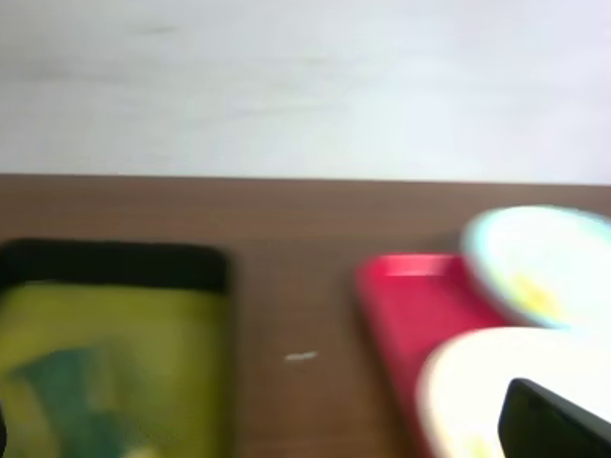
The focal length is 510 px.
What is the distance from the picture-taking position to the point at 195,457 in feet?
0.900

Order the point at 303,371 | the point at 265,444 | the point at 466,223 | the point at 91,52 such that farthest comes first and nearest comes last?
the point at 466,223 > the point at 91,52 > the point at 303,371 > the point at 265,444

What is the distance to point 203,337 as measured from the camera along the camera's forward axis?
1.178ft

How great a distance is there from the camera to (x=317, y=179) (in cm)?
64.2

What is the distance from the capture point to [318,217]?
0.553 metres

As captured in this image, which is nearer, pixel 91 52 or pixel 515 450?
pixel 515 450

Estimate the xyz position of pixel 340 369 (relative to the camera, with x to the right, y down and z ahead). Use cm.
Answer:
(2.3, 9.8, 35.5)

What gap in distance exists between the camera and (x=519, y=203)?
0.645m

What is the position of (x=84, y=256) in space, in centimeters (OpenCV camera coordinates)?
(-17.6, 2.2, 38.8)

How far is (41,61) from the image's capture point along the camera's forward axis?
51.6 centimetres

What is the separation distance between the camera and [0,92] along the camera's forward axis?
0.522 metres

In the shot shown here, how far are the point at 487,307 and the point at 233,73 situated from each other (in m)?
0.356

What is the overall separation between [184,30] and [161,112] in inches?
3.74

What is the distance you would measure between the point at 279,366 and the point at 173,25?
37.7 cm

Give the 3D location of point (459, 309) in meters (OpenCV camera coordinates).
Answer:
(0.125, 0.066, 0.431)

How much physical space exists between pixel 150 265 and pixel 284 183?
0.262 meters

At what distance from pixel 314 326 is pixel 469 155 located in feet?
1.266

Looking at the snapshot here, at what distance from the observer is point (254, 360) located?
351 mm

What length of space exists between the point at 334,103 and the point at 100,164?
287mm

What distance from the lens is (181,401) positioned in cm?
30.6

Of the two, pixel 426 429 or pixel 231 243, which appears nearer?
pixel 426 429

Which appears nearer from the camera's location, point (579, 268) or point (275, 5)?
point (579, 268)

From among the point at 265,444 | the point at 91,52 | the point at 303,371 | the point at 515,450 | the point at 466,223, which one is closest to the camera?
the point at 515,450
